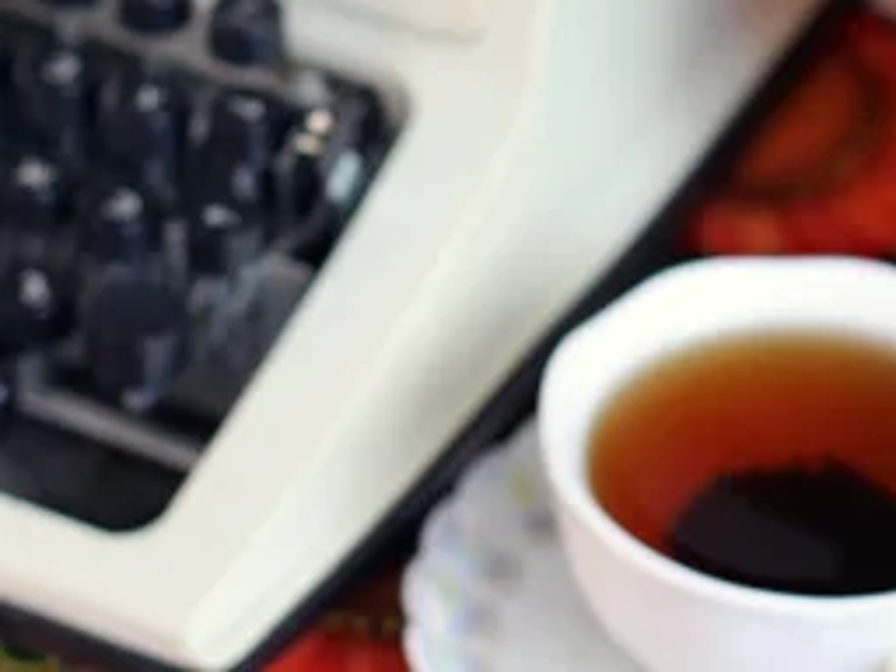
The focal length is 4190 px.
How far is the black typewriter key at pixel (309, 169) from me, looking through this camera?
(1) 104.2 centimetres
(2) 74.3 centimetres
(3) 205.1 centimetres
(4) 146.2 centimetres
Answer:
2
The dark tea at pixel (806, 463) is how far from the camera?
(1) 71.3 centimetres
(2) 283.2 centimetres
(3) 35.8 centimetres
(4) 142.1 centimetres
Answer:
1
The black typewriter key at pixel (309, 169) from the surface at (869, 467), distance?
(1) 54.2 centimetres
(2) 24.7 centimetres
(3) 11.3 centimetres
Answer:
3
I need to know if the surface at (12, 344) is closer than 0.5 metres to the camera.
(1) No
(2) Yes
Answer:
1
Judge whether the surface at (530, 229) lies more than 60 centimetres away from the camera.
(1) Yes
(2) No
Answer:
1
